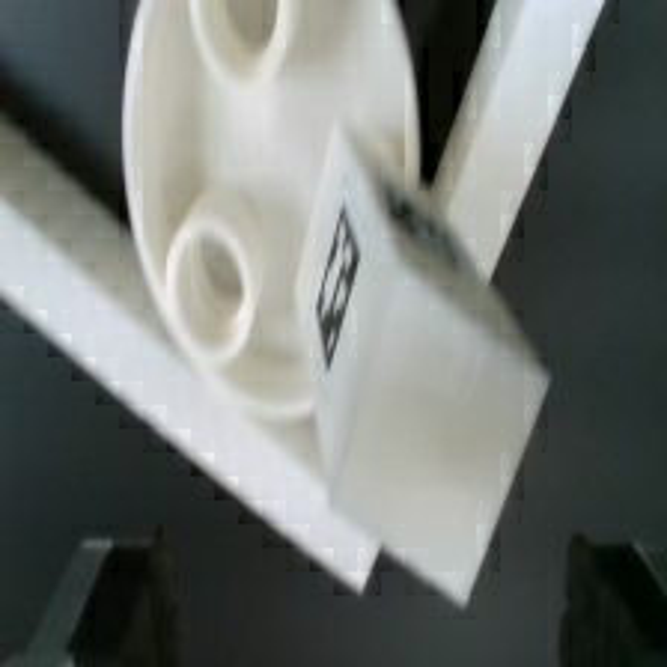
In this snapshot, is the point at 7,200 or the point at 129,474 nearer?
the point at 7,200

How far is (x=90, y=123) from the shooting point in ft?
0.632

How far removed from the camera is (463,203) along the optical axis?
0.159 metres

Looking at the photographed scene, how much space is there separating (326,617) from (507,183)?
0.165 metres

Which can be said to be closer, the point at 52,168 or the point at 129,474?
the point at 52,168

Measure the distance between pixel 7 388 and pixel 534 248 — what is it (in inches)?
9.84

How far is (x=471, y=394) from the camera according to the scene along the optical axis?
9.8 cm

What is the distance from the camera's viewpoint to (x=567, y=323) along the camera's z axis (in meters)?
0.199

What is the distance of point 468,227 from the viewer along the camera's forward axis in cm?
16.1

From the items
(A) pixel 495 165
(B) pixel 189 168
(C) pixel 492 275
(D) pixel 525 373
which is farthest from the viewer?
(C) pixel 492 275

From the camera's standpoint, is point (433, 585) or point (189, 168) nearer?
point (189, 168)

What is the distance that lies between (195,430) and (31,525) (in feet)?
0.436

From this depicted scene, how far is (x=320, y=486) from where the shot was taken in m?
0.194

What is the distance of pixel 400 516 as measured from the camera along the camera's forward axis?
105mm

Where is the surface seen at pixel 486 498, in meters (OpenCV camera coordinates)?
(0.033, 0.021, 0.104)

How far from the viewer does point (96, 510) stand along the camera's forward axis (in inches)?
9.83

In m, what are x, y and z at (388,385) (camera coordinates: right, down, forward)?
(0.010, 0.007, 0.098)

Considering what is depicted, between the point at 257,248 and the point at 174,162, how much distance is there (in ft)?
0.114

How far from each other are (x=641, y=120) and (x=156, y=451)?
0.227m

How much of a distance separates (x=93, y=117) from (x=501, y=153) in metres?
0.158

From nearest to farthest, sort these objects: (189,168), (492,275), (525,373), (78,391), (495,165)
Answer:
(525,373) → (495,165) → (189,168) → (492,275) → (78,391)

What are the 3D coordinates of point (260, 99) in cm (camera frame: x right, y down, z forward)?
(-2.9, -4.8, 17.4)

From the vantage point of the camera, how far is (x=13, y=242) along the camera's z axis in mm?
176
